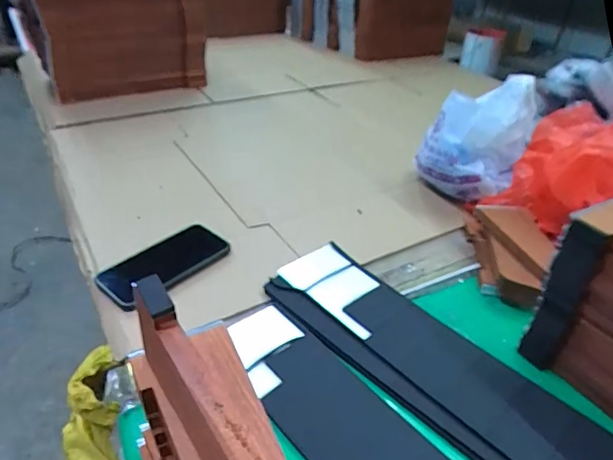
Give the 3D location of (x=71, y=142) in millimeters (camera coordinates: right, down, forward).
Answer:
(-467, -173, 909)

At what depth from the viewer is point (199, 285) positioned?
616 mm

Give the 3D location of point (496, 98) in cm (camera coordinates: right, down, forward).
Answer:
(28.8, -19.9, 69.2)

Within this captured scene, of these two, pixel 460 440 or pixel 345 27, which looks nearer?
pixel 460 440

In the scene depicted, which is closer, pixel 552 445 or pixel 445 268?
pixel 552 445

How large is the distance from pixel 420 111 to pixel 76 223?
1.024 m

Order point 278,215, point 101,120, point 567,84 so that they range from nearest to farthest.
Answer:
point 567,84 < point 101,120 < point 278,215

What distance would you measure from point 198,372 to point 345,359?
249 millimetres

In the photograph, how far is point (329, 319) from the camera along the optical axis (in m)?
0.526

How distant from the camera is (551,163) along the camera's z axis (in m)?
0.652

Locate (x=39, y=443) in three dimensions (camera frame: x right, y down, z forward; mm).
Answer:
(-647, 519, 1110)

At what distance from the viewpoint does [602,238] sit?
40.7 cm

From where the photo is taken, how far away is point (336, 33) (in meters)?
1.719

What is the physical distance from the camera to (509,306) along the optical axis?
1.953 feet

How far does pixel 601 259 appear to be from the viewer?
0.415 m

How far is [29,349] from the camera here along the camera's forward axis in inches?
55.32

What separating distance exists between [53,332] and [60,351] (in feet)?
0.306

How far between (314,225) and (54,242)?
3.257ft

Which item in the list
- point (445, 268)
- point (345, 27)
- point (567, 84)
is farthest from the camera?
point (345, 27)

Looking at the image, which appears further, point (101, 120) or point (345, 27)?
point (345, 27)

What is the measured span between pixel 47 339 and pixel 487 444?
1429mm

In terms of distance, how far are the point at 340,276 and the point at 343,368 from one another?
0.475 ft

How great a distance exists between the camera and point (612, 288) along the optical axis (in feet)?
1.366
